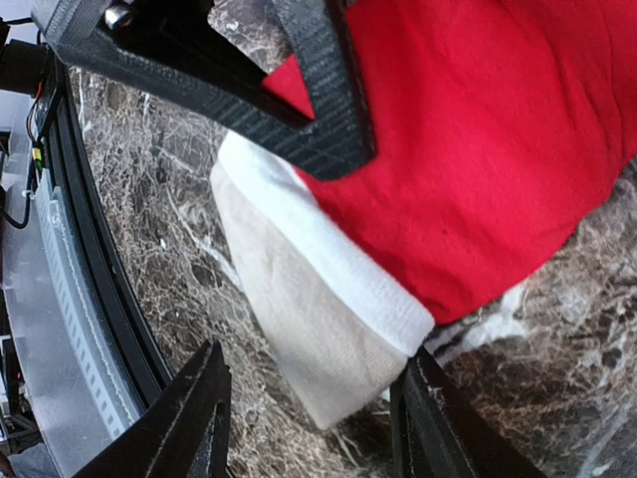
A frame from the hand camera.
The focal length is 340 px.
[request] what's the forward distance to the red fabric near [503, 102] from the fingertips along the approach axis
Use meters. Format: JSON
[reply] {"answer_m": 0.019}
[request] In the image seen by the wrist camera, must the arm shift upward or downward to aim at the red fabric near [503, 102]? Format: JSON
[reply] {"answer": "up"}
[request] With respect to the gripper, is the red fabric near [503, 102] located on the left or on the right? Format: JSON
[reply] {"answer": "right"}
